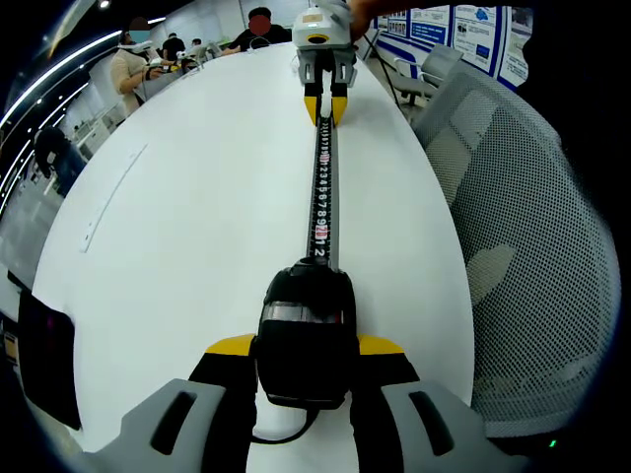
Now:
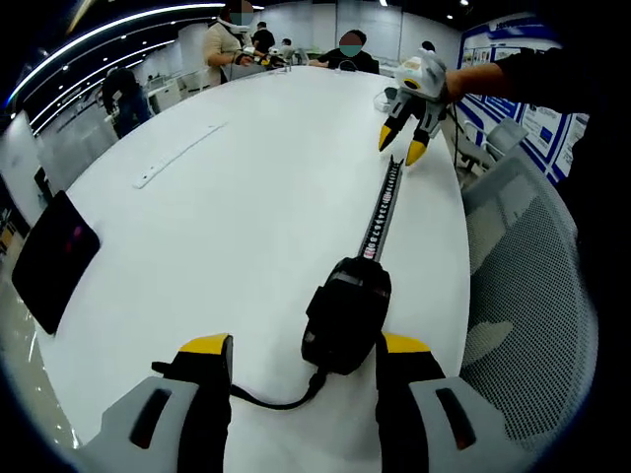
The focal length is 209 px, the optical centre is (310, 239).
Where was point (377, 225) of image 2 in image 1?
[321, 194]
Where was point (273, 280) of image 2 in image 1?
[225, 301]
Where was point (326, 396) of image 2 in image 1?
[330, 416]
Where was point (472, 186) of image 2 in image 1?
[421, 118]
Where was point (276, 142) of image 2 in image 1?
[195, 144]
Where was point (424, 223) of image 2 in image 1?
[378, 172]
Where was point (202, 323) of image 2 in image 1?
[177, 372]
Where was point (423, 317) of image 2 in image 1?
[411, 285]
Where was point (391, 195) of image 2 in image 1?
[329, 154]
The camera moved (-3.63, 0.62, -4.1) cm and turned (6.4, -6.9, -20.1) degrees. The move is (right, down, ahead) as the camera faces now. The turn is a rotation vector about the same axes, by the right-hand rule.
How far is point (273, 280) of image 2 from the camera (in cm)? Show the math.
In image 1: (225, 301)
Lens distortion: too large to triangulate
Depth ≈ 22.1 cm
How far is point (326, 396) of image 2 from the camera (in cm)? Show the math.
In image 1: (330, 416)
Lens distortion: too large to triangulate
Depth ≈ 14.6 cm
